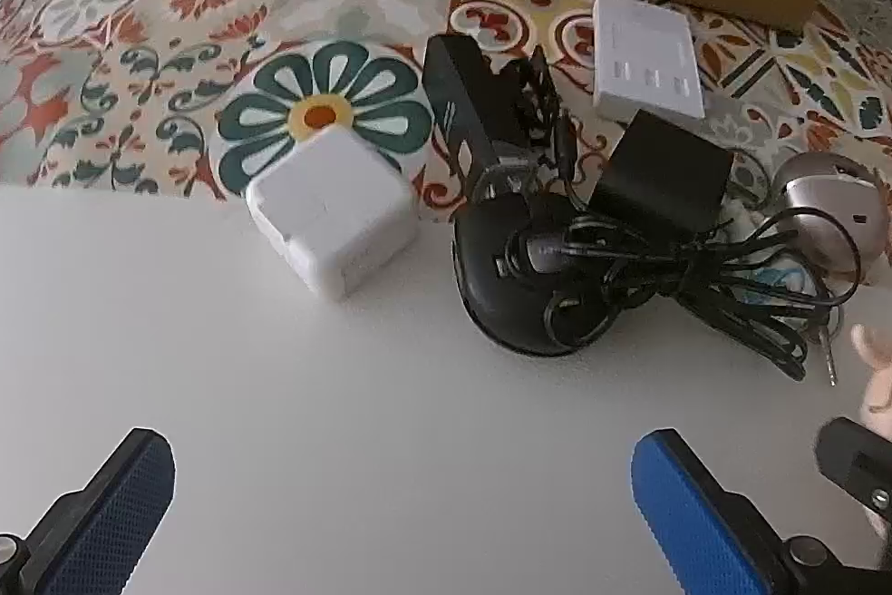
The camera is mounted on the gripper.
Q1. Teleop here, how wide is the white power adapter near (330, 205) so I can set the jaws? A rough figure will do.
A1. I'd estimate 0.04 m.

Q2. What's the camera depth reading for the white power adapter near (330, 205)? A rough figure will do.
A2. The depth is 0.17 m.

